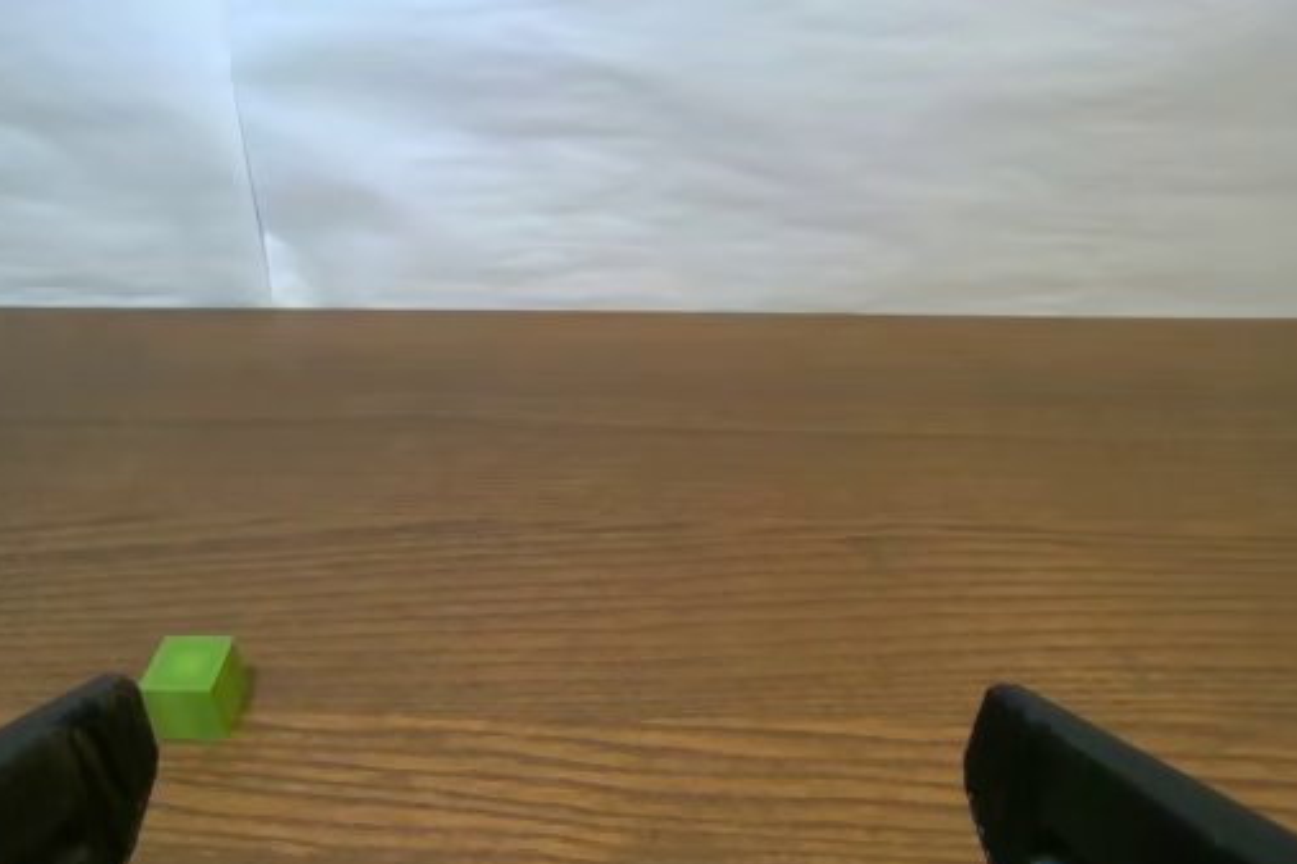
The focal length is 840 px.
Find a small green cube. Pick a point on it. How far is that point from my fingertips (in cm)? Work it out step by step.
Where the fingertips would meet: pixel (557, 728), depth ≈ 9.9 cm
Small green cube: pixel (190, 683), depth ≈ 28.8 cm
Forward = object depth − fingertip depth = 28.8 − 9.9 = 18.9 cm
Right of the fingertips ≈ -12.6 cm
Down from the fingertips ≈ 4.3 cm
Straight-line distance = √(forward² + right² + down²) = √(18.9² + (-12.6)² + 4.3²) = 23.1 cm
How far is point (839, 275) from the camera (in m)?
0.617
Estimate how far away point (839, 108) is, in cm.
55.3
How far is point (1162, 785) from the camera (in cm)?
7.3
